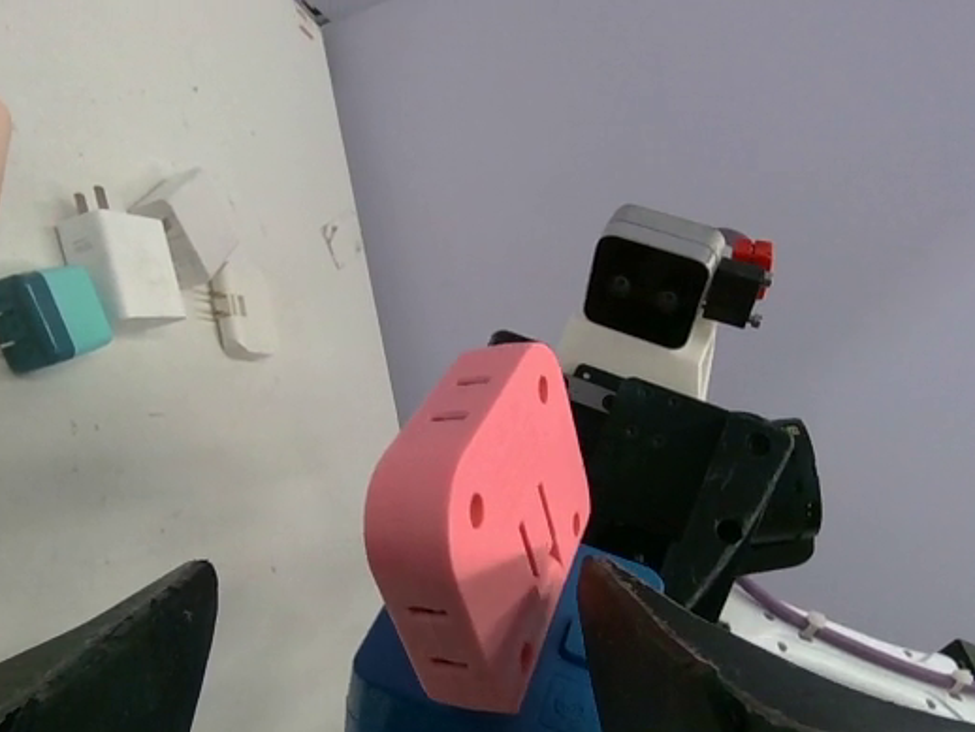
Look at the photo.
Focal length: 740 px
Split the photo with one vertical cut so the pink adapter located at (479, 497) and the teal plug land in different parts: is the pink adapter in the left or right part? right
To separate the teal plug from the gripper, is it good advice to move the teal plug toward the camera image's right? no
